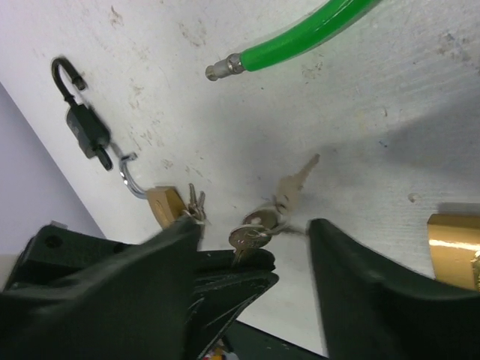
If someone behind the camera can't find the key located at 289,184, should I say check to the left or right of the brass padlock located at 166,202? right
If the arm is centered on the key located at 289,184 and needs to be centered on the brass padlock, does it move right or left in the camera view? left
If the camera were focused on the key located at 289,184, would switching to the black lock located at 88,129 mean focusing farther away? yes
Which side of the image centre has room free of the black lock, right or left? right
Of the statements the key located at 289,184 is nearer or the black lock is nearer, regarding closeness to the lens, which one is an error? the black lock is nearer
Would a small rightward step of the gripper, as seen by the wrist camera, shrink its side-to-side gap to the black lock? no
